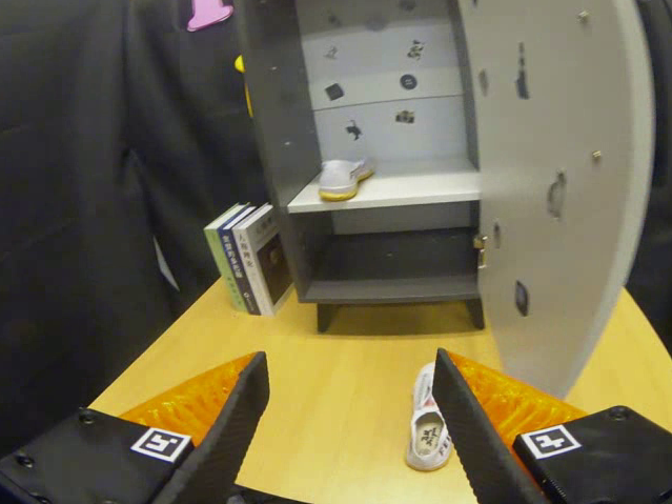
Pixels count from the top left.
Depth comparison between the yellow sole seen at (344, 179) and the shoe cabinet seen at (307, 94): which is farther? -> shoe cabinet
How far does the point at (468, 124) lie from the point of view of this shot, in millimeters? Number only. -> 663
Work out how far the point at (140, 78) is from the camera's viewpoint. Use millimeters. Number only. -> 756
